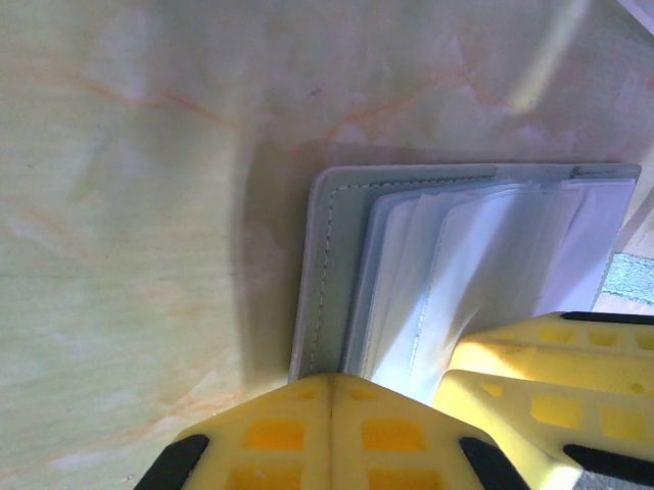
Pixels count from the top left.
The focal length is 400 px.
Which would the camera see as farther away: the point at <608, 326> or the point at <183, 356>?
the point at <608, 326>
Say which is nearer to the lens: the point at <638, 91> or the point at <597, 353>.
the point at <597, 353>
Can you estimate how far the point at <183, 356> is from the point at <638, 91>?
177mm
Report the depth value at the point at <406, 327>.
104mm
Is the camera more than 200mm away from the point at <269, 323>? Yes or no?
no
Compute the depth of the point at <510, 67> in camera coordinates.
100mm
